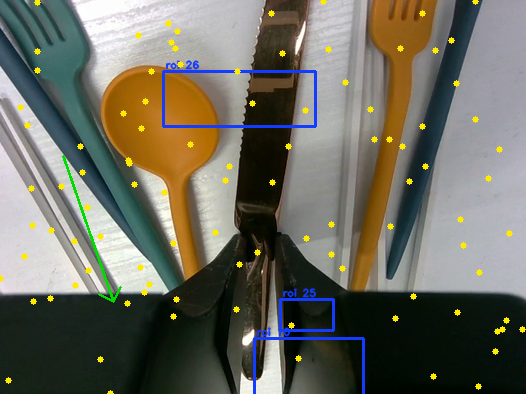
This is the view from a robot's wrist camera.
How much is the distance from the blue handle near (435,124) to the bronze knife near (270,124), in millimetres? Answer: 63 mm
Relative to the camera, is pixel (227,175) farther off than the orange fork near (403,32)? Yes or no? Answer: yes
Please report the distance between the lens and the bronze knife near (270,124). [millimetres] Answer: 123 mm
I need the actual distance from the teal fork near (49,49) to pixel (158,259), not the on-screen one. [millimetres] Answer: 92 mm
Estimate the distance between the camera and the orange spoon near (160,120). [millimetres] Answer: 115 mm
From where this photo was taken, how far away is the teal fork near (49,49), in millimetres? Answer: 112 mm
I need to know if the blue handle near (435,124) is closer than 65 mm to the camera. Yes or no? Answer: no
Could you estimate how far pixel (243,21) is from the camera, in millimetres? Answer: 111 mm
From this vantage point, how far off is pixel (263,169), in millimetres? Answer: 130 mm
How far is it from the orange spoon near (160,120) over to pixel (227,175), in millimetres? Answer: 36 mm
